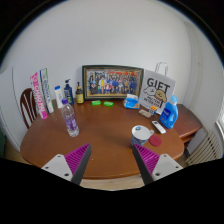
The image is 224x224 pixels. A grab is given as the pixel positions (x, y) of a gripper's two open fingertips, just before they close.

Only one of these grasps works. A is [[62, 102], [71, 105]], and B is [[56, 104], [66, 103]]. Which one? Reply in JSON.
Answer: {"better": "A", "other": "finger_hits_object"}

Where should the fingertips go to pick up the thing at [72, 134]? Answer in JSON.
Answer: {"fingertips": [[59, 106], [71, 104]]}

